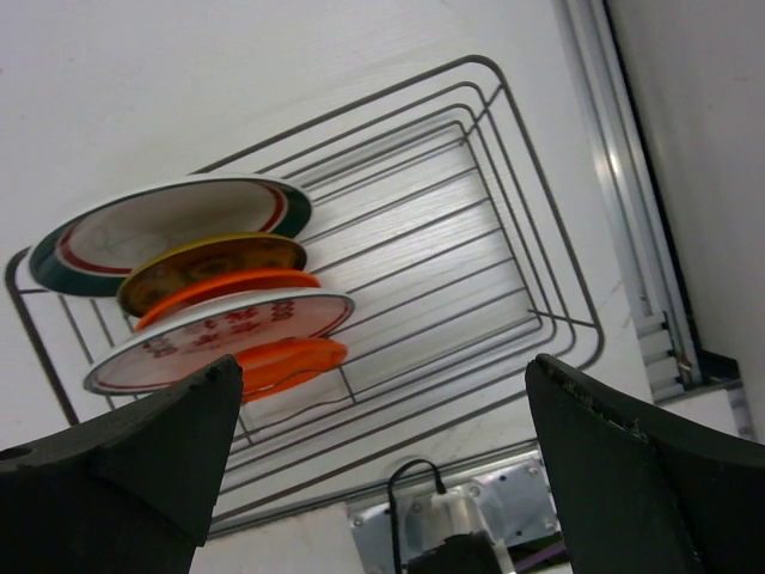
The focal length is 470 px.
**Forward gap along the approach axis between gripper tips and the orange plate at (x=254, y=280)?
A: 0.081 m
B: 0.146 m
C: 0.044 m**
B

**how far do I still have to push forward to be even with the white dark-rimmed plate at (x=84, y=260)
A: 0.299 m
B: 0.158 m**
B

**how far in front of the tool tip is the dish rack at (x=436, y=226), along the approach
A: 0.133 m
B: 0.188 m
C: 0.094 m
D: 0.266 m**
D

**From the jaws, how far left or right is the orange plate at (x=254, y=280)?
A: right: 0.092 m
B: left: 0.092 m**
B

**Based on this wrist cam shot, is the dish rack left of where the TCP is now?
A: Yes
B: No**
B

